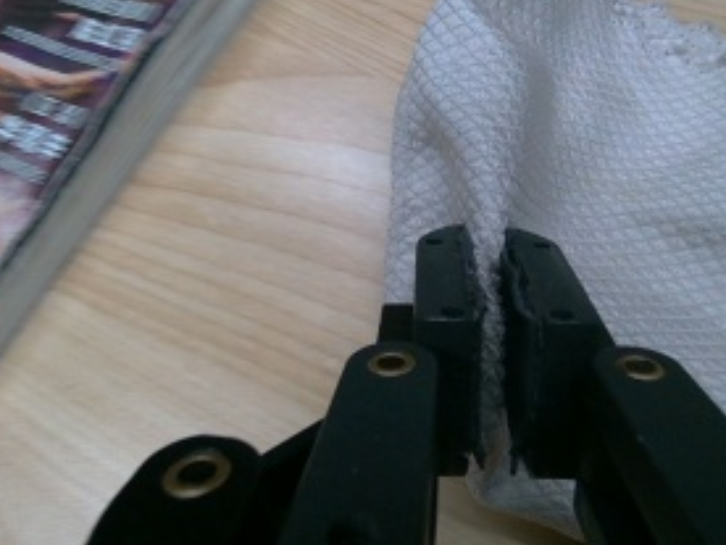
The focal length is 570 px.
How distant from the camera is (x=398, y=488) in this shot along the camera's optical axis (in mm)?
51

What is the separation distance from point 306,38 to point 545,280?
0.114 meters

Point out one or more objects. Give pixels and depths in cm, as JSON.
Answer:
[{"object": "cloth", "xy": [693, 180], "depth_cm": 11.1}]

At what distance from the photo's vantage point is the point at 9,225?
0.154 metres

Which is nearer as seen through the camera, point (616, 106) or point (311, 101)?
point (616, 106)

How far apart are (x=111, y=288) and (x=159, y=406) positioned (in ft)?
0.106

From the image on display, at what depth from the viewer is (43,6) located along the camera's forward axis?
0.569ft

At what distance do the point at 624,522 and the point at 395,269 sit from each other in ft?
0.198

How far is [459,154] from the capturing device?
10.2 cm

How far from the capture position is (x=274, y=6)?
0.168m

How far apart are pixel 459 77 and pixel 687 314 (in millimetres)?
63

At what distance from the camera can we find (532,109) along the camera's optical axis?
108 mm

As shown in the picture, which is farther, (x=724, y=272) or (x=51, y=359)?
(x=51, y=359)

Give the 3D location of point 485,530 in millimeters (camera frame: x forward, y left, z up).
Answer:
(112, -24, -51)

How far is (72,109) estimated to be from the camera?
158 millimetres

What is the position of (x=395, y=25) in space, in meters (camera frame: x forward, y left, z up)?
(0.159, -0.010, 0.070)

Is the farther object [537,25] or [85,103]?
[85,103]

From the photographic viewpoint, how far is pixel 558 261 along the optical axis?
0.085m
